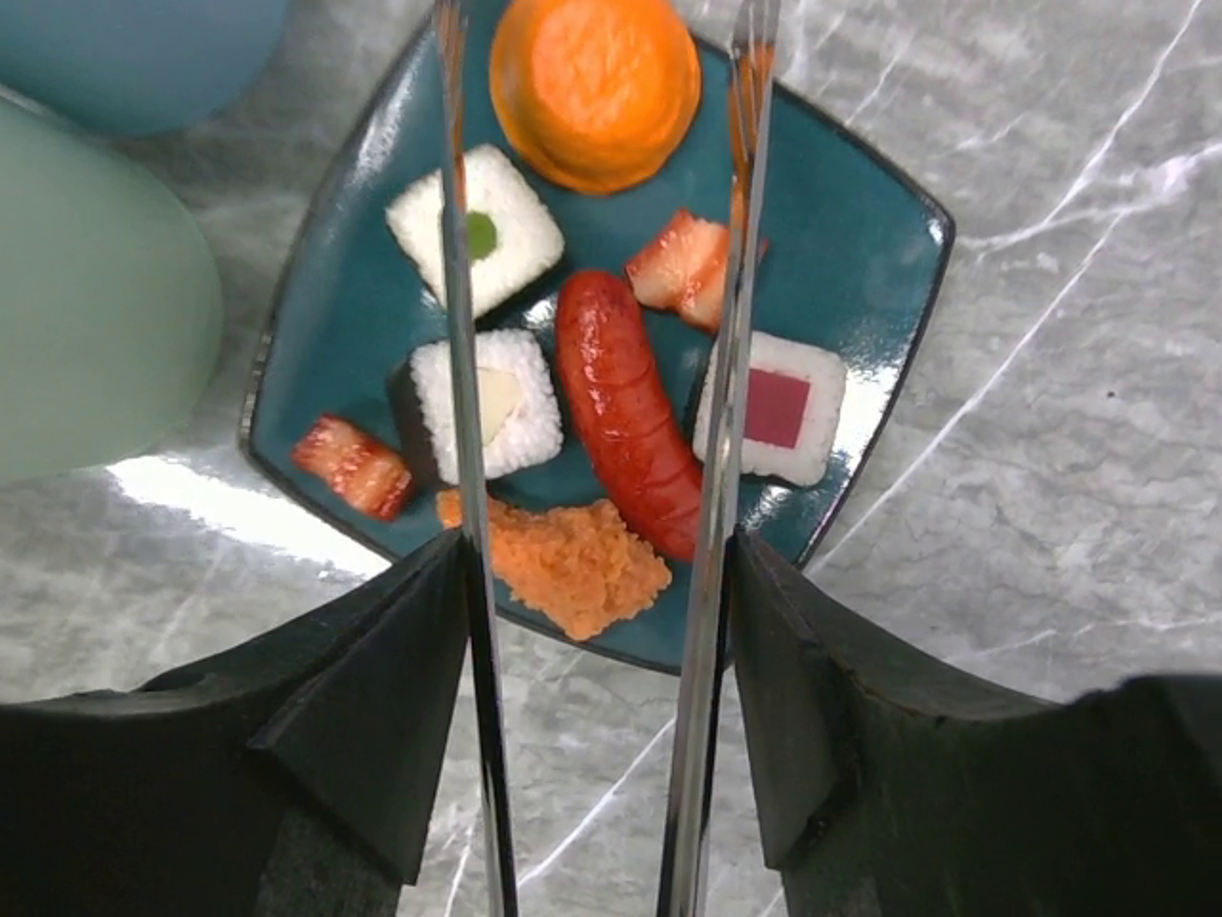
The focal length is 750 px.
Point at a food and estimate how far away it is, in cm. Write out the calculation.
Pixel: (592, 77)
Edge pixels: (491, 97), (699, 97)
Apparent span = 699 - 491 = 208 px
True span ≈ 6.0 cm
Depth = focal length * true span / apparent span = 750 * 6.0 / 208 = 21.6 cm
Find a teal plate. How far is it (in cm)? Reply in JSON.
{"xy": [854, 262], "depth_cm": 23.7}
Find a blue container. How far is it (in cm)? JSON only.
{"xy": [128, 67], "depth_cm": 20.1}
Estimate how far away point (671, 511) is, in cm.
22.3
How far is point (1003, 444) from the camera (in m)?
0.27
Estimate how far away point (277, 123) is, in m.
0.24
